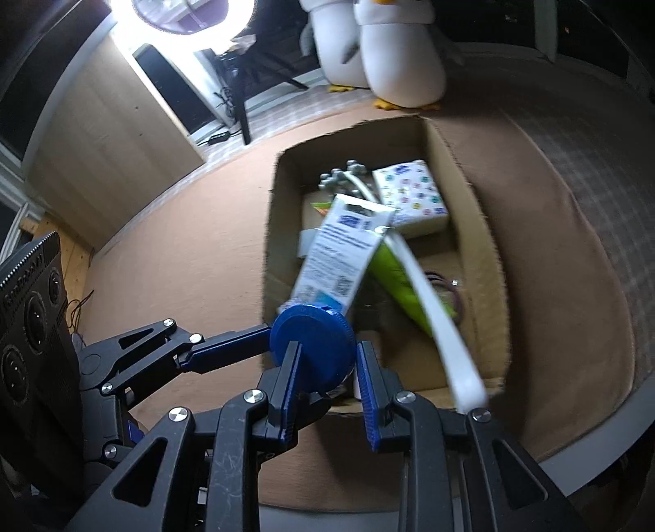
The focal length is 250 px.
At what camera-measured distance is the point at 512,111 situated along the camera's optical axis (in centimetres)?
24.4

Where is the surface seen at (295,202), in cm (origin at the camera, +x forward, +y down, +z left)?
(27.2, -9.2, 3.7)

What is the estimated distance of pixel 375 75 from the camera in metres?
0.259

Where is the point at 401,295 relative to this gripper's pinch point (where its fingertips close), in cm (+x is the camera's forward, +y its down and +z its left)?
(5.5, -2.8, -5.3)

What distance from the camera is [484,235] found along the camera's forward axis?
15.4cm

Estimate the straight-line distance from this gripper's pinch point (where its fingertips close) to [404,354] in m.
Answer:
0.095

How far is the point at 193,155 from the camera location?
42.3 centimetres

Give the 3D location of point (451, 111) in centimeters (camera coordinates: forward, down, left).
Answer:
(27.7, -25.6, -18.1)

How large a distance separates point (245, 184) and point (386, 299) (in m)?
0.282

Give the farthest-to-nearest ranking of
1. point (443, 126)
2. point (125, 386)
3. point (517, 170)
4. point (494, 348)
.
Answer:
point (443, 126)
point (517, 170)
point (494, 348)
point (125, 386)

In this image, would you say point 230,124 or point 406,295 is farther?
point 230,124

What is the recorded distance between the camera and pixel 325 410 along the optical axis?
0.110 meters

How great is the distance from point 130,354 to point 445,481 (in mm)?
157

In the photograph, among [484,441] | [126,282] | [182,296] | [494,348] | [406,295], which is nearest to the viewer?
[484,441]

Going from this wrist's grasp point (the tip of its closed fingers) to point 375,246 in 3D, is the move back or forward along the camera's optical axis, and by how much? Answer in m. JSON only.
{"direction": "forward", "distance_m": 0.039}

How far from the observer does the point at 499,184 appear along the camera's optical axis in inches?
8.61

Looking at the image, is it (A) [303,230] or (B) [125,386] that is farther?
(A) [303,230]

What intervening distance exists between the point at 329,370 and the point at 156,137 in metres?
0.551

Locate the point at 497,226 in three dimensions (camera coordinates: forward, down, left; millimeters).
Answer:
(207, -58, -168)

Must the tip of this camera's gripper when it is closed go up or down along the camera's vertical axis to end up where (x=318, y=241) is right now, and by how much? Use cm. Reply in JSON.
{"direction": "up", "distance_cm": 7.1}

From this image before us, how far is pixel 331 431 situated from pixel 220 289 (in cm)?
21.1

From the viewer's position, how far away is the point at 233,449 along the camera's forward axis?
55 millimetres

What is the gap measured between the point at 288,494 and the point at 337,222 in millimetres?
262

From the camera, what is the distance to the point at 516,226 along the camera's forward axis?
0.199 meters

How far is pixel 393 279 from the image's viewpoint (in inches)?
7.40

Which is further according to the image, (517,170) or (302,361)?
(517,170)

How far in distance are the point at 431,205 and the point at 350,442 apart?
21.9 cm
